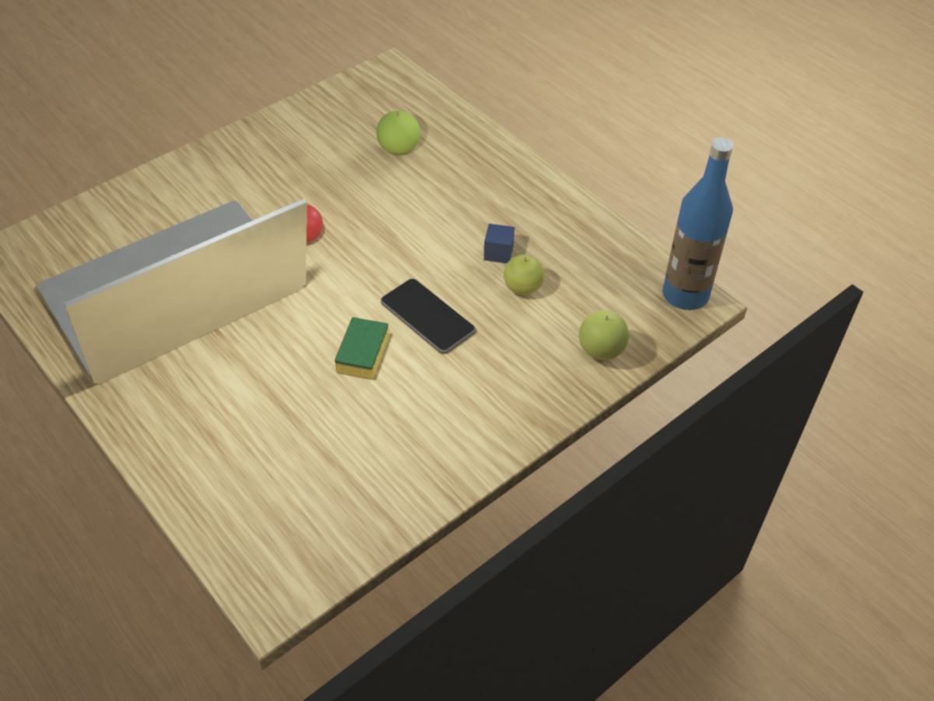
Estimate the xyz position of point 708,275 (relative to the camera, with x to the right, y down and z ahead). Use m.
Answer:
(0.370, -0.115, 1.610)

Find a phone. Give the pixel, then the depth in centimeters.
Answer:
(428,315), 164.2 centimeters

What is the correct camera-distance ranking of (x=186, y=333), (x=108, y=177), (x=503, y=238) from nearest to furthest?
1. (x=186, y=333)
2. (x=503, y=238)
3. (x=108, y=177)

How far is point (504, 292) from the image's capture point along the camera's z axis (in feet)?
5.533

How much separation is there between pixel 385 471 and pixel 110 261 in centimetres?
61.1

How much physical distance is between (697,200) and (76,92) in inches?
87.44

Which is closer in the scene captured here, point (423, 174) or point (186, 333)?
point (186, 333)

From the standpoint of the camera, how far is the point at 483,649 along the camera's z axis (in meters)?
1.321

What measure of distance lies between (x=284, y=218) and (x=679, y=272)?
60.2 cm

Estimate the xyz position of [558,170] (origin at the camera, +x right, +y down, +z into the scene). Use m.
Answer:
(0.163, -0.321, 1.878)

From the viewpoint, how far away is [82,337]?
1.438 m

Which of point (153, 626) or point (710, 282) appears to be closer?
point (710, 282)

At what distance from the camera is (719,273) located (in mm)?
2629

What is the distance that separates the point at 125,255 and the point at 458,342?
1.883ft

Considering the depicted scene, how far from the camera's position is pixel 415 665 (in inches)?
47.01

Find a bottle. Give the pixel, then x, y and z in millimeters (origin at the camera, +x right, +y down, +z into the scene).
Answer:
[700,234], at (343, -171, 1540)

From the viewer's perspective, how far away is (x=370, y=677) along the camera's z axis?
1.124 m

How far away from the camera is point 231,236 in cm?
145.2

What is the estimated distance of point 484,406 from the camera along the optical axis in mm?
1540
